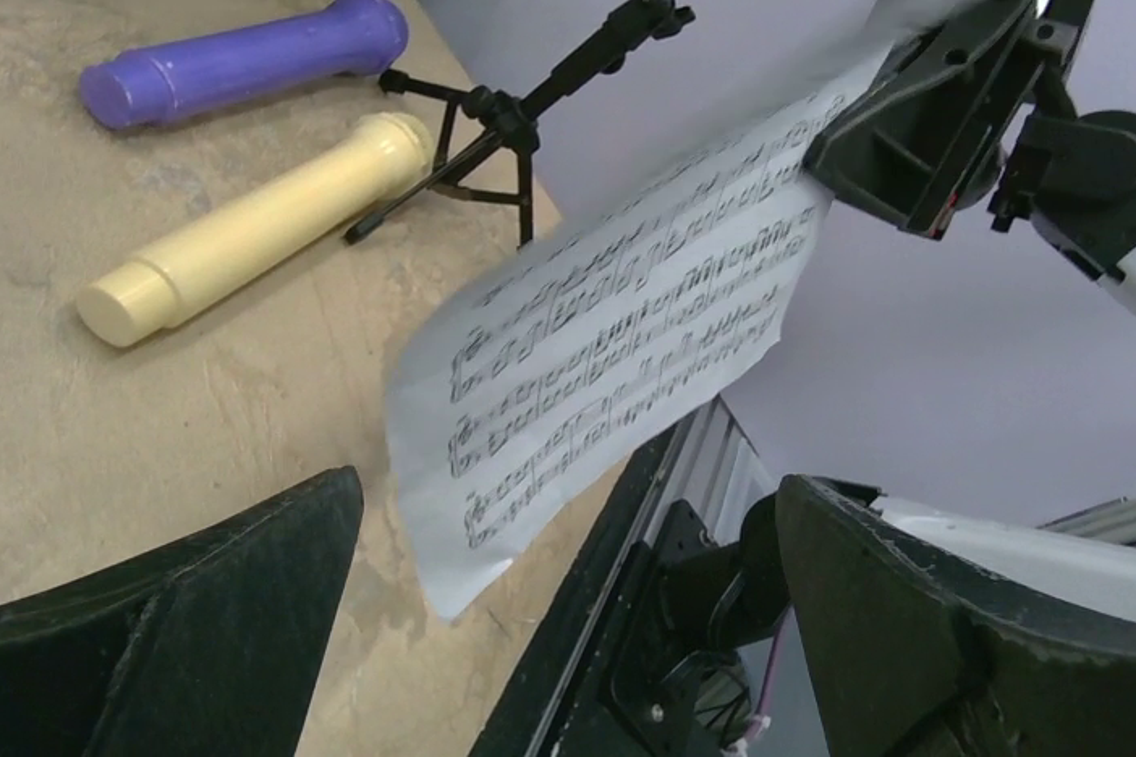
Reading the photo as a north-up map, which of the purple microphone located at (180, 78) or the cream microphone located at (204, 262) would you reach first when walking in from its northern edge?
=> the purple microphone
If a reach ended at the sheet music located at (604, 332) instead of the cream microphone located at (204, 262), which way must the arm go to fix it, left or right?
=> left
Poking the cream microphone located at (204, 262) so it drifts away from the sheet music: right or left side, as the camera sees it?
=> right
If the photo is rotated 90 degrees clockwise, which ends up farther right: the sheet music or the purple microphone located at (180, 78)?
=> the purple microphone
